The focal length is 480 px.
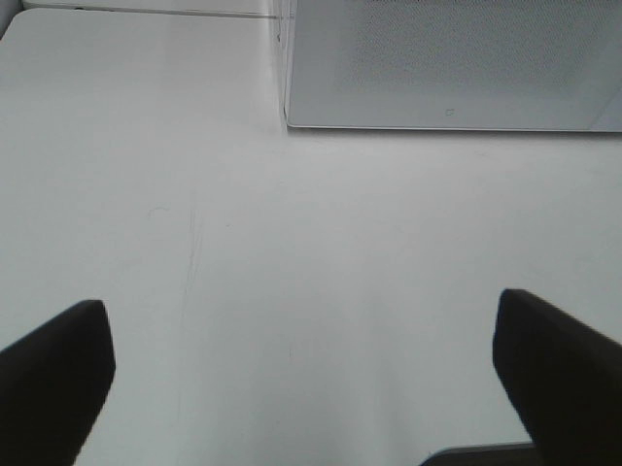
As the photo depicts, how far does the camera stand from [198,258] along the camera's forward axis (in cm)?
42.6

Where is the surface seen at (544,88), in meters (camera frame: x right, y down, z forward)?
(0.248, -0.130, 0.510)

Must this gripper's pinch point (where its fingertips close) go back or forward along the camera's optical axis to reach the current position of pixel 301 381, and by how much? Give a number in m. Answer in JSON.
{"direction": "forward", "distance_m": 0.243}

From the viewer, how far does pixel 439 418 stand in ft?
1.163

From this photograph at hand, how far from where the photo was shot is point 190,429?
0.335 m

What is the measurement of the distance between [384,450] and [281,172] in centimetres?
27.8

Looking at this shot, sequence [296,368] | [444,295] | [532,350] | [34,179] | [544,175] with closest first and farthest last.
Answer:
[532,350] → [296,368] → [444,295] → [34,179] → [544,175]

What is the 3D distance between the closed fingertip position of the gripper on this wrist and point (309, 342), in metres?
0.273

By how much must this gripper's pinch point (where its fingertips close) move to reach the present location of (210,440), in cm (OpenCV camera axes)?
(-6.8, 12.5, 21.1)

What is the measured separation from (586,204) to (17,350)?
1.776 ft

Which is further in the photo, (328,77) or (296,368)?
(328,77)

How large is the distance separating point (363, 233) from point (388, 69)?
0.165 meters

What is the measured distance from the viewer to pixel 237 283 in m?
0.412

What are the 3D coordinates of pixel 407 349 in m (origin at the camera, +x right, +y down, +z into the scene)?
(0.079, 0.111, 0.388)

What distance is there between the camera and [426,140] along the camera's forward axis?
55.3 cm

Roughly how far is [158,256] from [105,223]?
6.4cm

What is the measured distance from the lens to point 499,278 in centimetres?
43.9

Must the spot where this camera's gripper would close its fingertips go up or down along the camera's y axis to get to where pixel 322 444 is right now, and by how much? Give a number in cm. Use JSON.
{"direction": "down", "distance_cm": 13.0}

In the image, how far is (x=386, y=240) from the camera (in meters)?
0.457

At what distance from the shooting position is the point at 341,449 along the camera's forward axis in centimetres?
33.5

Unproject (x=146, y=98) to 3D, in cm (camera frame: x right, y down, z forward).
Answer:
(-18.9, -13.2, 56.1)

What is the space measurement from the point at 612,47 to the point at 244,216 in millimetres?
396

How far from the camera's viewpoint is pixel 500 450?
34.2 cm

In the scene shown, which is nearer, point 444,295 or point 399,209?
point 444,295

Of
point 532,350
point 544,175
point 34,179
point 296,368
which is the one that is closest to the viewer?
point 532,350

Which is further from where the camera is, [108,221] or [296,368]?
[108,221]

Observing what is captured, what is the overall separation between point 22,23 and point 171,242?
426mm
